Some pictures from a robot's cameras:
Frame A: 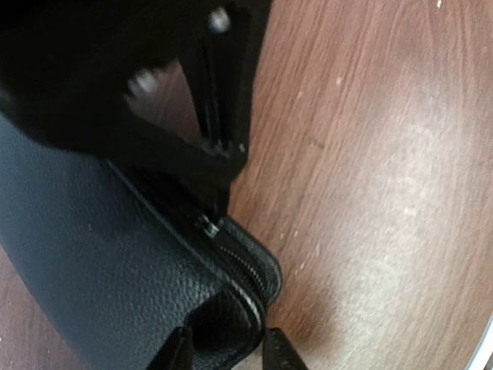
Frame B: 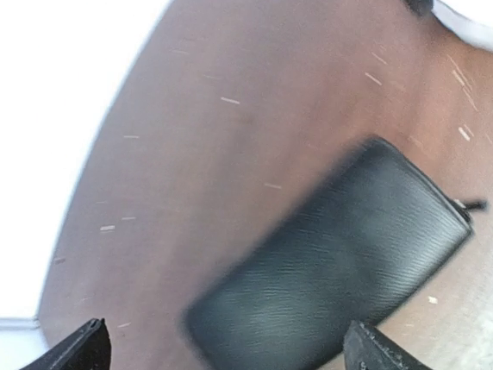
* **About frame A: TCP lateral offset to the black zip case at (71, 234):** 71 mm to the left
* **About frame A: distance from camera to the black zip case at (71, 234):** 119 mm
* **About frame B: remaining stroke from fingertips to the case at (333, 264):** 86 mm
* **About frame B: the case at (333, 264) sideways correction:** 73 mm to the right
